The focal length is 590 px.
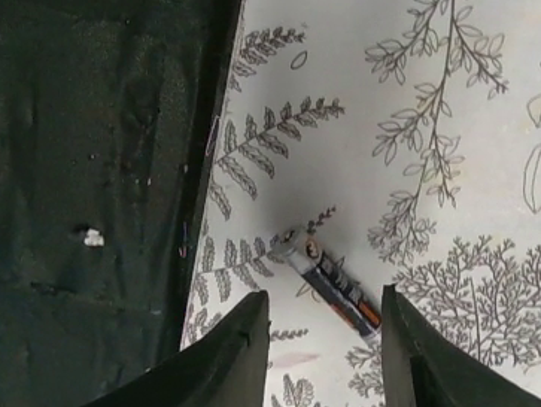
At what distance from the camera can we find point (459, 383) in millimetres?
83

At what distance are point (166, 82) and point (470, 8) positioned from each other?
74 millimetres

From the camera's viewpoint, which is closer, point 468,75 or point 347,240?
point 468,75

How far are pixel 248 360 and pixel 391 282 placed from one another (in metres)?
0.076

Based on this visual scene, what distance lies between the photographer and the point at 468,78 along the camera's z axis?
138 millimetres

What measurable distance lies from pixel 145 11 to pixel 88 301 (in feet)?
0.291

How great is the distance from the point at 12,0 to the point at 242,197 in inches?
2.74

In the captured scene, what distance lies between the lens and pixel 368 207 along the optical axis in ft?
0.513

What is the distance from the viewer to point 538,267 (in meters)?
0.162

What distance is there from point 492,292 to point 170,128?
4.03 inches

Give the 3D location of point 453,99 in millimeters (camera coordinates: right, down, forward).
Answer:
(45, -26, 141)

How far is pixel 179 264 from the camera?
0.566 feet

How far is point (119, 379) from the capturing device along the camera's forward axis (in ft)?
0.643

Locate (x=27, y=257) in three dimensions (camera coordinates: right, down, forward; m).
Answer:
(-0.069, 0.016, 0.174)

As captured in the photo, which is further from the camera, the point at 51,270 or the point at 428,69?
the point at 51,270

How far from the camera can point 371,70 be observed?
139 mm

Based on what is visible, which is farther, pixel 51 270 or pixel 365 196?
pixel 51 270

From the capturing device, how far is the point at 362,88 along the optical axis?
14.1 cm

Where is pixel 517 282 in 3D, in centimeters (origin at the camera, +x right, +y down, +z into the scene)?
(7.3, 2.3, 16.5)

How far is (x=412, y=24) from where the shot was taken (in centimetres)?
13.4

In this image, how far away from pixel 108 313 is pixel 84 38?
0.083m
